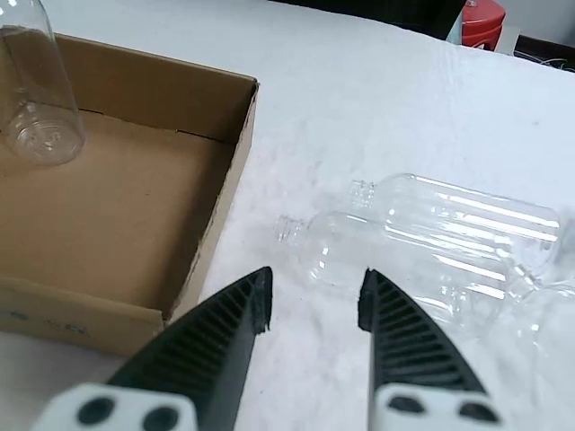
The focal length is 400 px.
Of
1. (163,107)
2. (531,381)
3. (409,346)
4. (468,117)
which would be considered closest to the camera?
(409,346)

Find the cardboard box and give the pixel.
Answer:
[225,206]

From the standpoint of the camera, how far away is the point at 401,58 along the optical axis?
401 mm

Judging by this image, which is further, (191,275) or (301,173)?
(301,173)

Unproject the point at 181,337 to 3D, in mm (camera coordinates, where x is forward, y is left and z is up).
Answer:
(97, 27, -29)

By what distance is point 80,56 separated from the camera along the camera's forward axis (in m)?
0.256

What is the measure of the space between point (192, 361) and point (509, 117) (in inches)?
14.56

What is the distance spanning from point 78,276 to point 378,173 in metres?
0.204

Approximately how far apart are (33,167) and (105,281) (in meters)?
0.099

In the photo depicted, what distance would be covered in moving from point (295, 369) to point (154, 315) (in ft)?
0.272

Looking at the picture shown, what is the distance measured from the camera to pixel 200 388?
8.2 cm

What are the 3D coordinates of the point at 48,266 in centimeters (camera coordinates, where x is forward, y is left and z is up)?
(21.9, 13.3, -2.7)

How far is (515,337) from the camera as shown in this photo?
0.230m

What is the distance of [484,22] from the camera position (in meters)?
1.149

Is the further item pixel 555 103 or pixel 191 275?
pixel 555 103

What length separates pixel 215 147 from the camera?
0.949 ft

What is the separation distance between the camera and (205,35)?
1.246 feet

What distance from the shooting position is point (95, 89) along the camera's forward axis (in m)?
0.275
